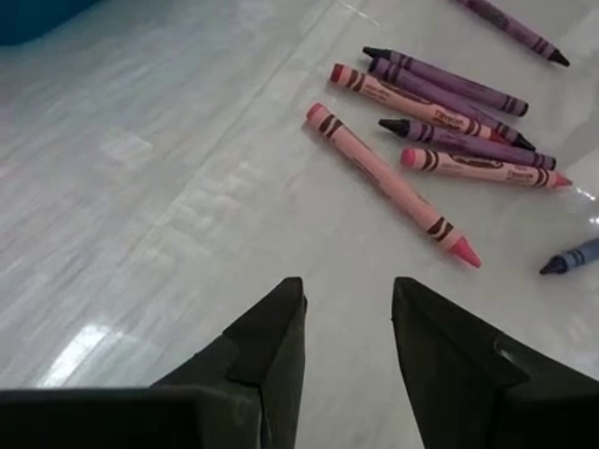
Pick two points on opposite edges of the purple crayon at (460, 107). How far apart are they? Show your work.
Real size ≈ 8.4 cm
Endpoints: (371, 63), (525, 139)
Size in the image = √((525 − 371)² + (139 − 63)²) = 172 px
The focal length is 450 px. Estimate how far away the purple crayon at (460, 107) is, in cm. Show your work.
Depth = focal length × real size ÷ size in the image = 450 × 8.4 ÷ 172 = 22.0 cm
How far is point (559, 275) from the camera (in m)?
0.20
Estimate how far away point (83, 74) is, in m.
0.16
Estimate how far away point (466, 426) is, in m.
0.07
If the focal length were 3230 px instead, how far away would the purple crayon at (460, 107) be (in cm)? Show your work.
Depth = focal length × real size ÷ size in the image = 3230 × 8.4 ÷ 172 = 157.7 cm
